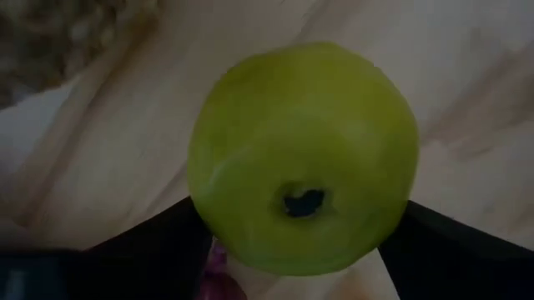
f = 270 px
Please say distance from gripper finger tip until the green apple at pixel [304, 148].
Close to 0.047 metres.

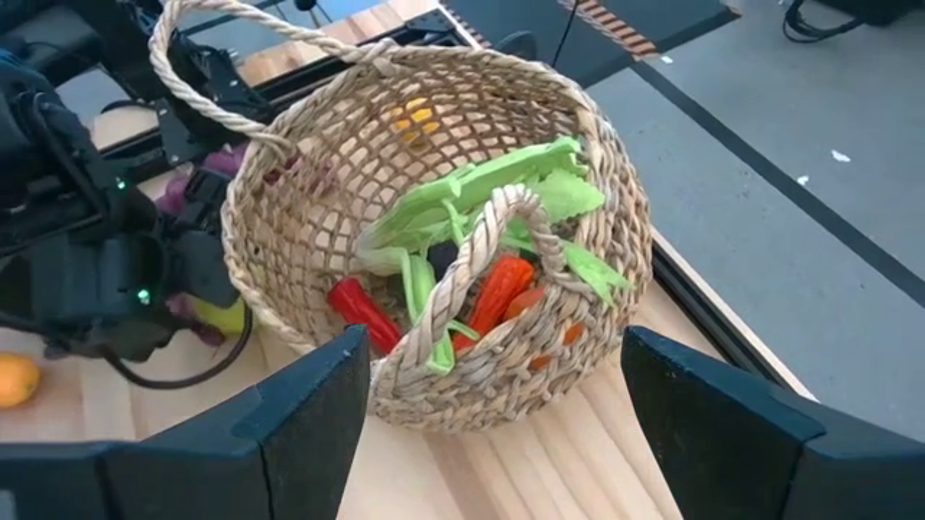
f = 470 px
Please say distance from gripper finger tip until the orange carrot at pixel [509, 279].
Close to 0.265 metres.

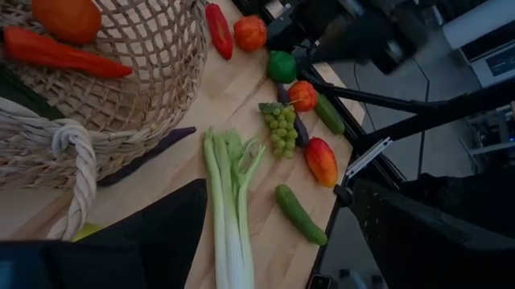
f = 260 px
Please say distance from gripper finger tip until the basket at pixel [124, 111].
Close to 0.359 metres.

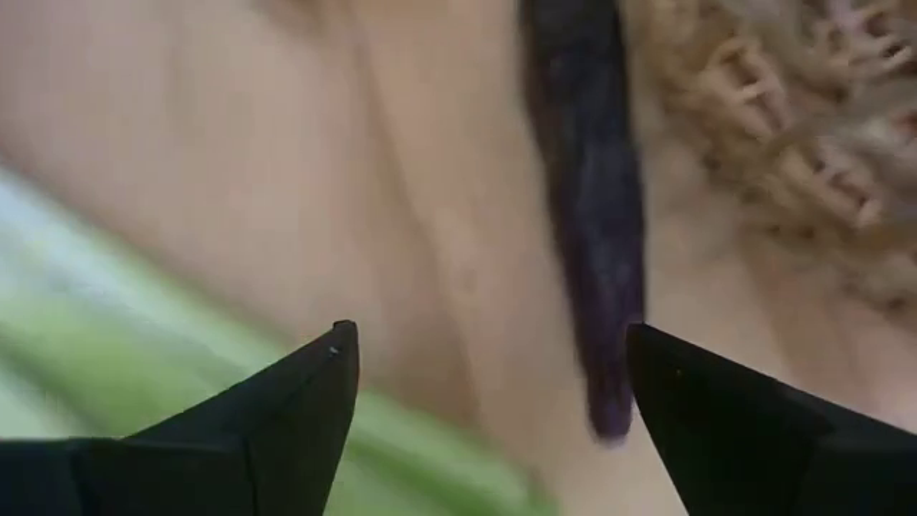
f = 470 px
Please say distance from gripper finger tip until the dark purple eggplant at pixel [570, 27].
Close to 0.133 metres.

